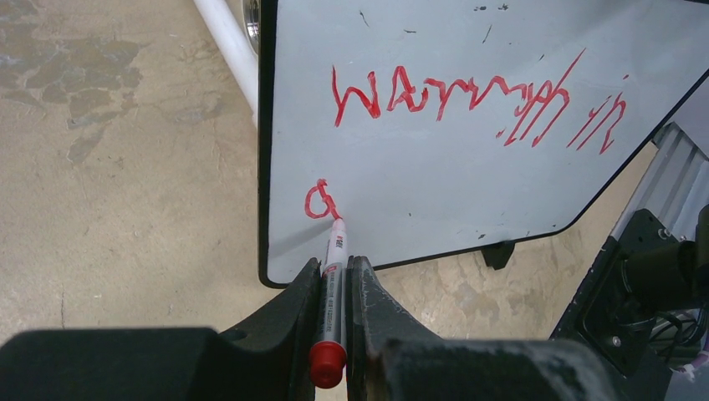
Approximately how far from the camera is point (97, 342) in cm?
3.4

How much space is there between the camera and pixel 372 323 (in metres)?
0.079

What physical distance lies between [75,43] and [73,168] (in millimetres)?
110

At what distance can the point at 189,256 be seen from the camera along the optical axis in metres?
0.257

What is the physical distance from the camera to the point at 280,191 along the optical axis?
185 millimetres

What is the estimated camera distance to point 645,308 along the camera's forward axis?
0.360 metres

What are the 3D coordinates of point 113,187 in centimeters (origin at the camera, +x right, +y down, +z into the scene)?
(-17.8, -1.2, 25.6)

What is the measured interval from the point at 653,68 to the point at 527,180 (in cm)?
9.9

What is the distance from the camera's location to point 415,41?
15.1cm

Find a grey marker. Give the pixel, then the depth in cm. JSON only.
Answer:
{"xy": [336, 280], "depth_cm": 11.3}

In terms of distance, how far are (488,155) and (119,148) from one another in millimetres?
265

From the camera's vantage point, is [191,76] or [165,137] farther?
[191,76]

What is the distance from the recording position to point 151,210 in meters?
0.259

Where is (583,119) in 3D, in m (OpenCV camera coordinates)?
(0.145, -0.055, 0.232)

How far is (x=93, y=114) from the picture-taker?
0.269 metres

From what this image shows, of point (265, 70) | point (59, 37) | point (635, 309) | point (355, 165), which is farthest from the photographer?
point (635, 309)

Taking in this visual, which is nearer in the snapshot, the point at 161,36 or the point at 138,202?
the point at 138,202

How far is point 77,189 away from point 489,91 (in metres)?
0.276
